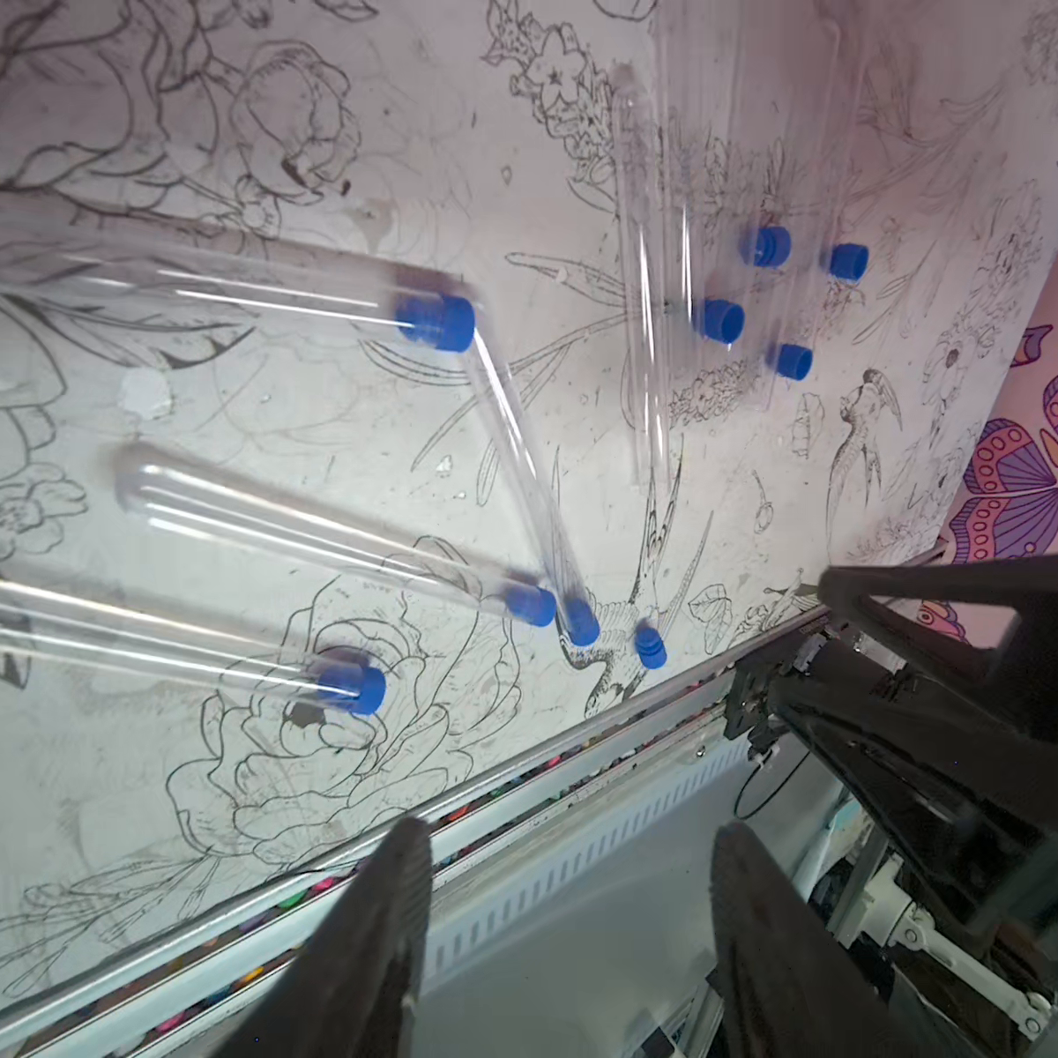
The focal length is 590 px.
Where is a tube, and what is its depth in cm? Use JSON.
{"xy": [190, 501], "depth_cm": 16.1}
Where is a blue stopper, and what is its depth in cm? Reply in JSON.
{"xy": [726, 317], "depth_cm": 24.6}
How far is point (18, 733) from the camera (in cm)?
15.6
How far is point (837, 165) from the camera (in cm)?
28.8
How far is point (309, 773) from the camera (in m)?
0.223
